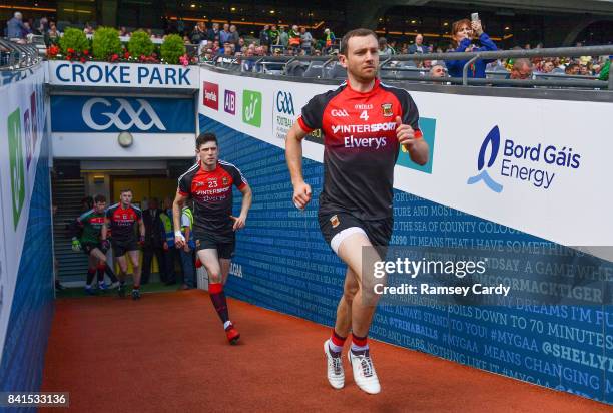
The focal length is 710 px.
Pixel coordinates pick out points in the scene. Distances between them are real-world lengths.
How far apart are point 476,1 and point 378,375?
94.9 feet

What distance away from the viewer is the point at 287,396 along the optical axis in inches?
192

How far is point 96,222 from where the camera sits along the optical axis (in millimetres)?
14141

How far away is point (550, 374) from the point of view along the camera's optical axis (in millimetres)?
4969

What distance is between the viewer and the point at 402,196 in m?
6.78

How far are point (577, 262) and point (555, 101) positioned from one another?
1.12m

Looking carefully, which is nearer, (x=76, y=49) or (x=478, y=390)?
(x=478, y=390)

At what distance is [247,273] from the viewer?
1138 centimetres

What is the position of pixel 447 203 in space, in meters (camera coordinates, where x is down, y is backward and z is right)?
(-0.02, -6.06, 1.21)

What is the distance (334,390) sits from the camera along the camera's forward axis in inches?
196

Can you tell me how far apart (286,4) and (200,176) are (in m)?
27.0

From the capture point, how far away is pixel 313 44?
21641 mm

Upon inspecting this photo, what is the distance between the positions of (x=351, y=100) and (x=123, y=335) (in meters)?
4.75

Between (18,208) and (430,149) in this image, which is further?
(430,149)

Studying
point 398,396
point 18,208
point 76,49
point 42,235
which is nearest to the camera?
point 18,208

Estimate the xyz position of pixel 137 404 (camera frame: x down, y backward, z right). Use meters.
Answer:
(1.35, -4.84, -1.16)

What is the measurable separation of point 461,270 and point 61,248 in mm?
14361

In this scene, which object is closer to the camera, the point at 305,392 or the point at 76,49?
the point at 305,392

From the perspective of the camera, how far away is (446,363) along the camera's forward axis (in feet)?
19.5

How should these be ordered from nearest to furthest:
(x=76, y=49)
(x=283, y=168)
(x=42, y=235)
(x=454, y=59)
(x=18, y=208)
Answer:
(x=18, y=208)
(x=454, y=59)
(x=42, y=235)
(x=283, y=168)
(x=76, y=49)

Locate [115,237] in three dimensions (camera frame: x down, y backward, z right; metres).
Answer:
(0.57, -13.15, -3.55)

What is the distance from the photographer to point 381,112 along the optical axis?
4.35m

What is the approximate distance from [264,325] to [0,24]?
22904 mm
